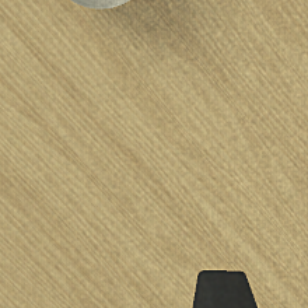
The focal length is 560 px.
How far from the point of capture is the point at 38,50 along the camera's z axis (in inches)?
12.16

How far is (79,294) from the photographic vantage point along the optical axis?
362 millimetres

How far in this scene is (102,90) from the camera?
0.323 metres

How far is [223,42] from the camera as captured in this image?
32.7 centimetres

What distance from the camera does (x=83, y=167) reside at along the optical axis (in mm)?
335

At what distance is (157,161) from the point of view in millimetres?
343

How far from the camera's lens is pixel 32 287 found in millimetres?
355

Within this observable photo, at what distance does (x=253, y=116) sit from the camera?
1.130 ft
